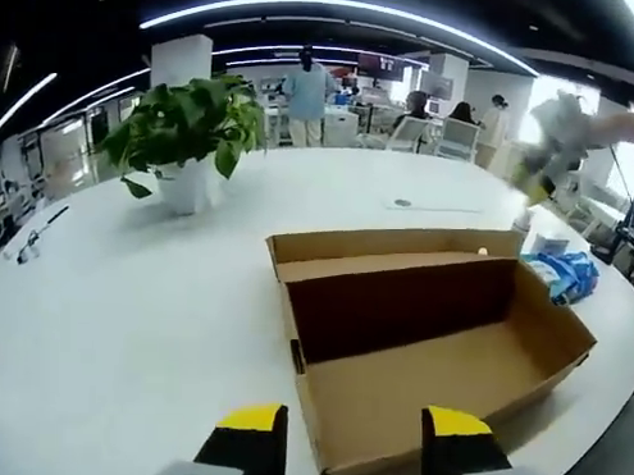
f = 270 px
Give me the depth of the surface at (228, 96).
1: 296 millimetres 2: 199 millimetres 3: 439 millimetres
3
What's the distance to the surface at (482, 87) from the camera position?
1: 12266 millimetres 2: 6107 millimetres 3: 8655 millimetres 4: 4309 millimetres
4
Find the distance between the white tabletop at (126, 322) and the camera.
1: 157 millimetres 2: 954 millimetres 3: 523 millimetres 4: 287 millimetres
4
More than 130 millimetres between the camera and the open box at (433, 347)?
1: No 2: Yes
2
